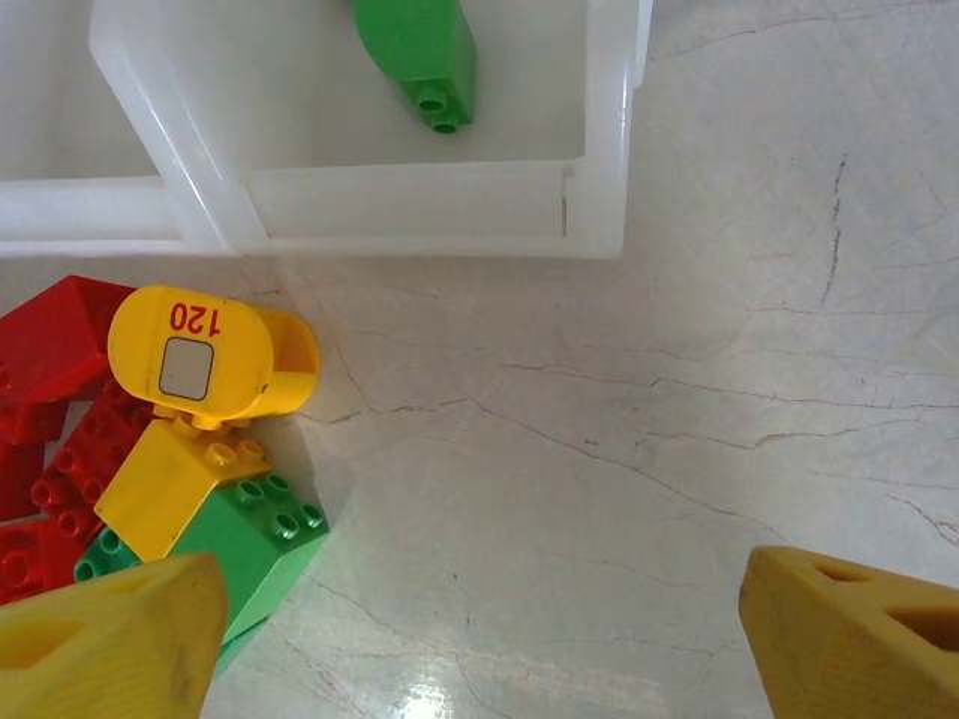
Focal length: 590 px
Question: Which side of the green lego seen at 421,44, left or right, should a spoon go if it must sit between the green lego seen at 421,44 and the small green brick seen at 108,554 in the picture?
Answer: left

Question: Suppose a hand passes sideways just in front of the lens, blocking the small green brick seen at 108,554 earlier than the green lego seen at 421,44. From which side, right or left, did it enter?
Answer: left

